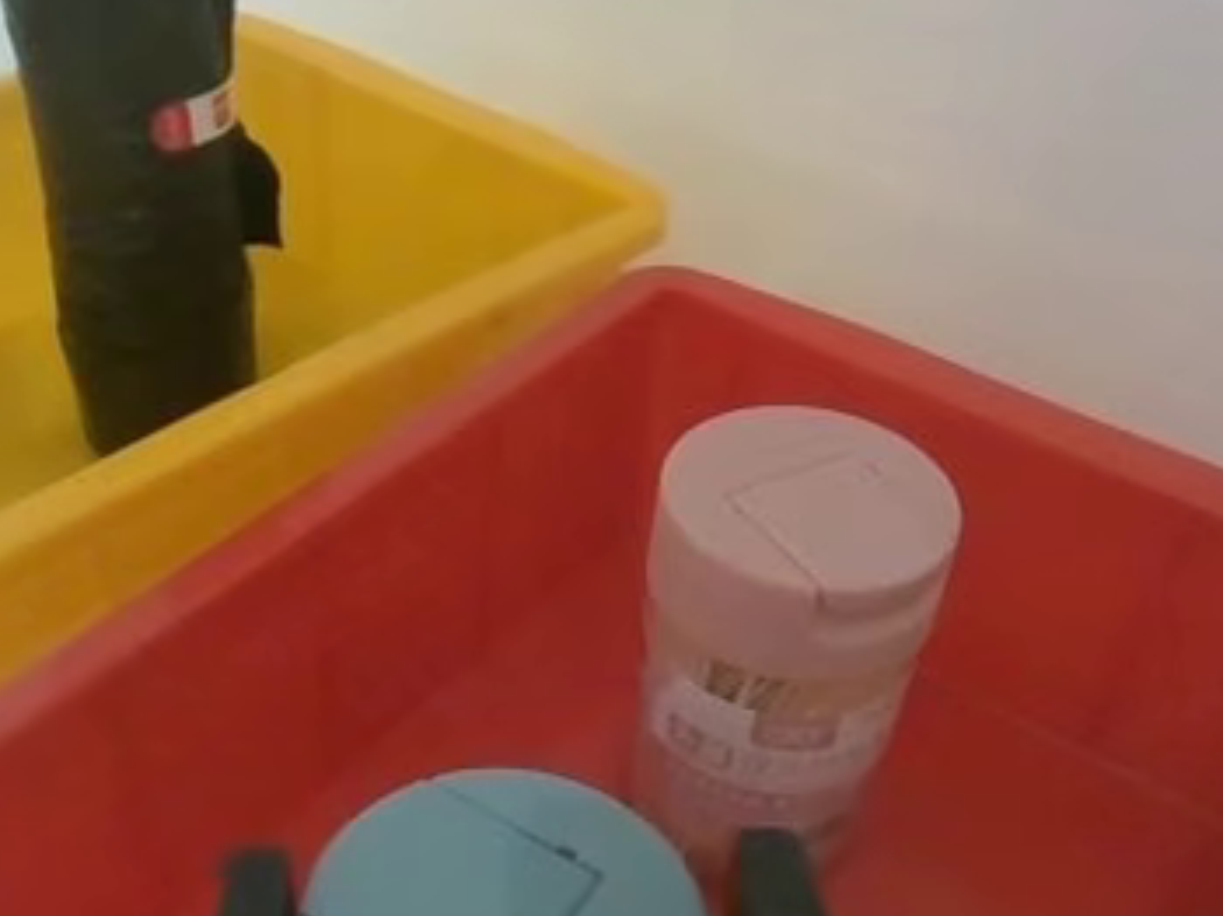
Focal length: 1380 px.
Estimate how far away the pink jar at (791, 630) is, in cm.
22.5
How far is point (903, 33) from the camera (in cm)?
34.2
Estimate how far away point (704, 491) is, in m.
0.23
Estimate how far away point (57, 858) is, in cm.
22.7
